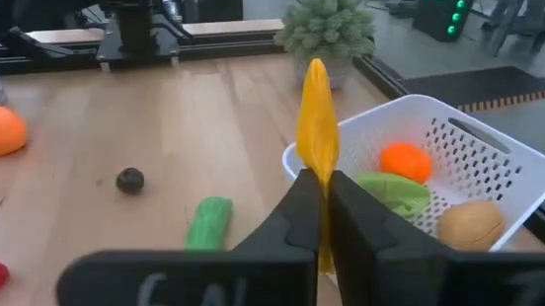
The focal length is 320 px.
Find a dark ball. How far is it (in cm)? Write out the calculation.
Position in the image: (130, 178)
Edge pixels: (130, 168), (130, 193)
Size in pixels = 193 - 168 = 25 px
Real size: about 2.5 cm
Depth = focal length * real size / size in pixels = 320 * 2.5 / 25 = 32.0 cm
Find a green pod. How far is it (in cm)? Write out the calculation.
Position in the image: (211, 215)
Edge pixels: (192, 220), (225, 229)
Size in pixels = sqrt((225 - 192)^2 + (229 - 220)^2) = 34 px
Real size: about 2.8 cm
Depth = focal length * real size / size in pixels = 320 * 2.8 / 34 = 26.4 cm
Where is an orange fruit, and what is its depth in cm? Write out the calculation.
Position in the image: (405, 161)
Edge pixels: (381, 153), (431, 169)
Size in pixels = sqrt((431 - 381)^2 + (169 - 153)^2) = 52 px
Real size: about 5.1 cm
Depth = focal length * real size / size in pixels = 320 * 5.1 / 52 = 31.4 cm
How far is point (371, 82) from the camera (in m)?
0.542
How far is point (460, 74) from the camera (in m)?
2.525
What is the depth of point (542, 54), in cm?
297.6
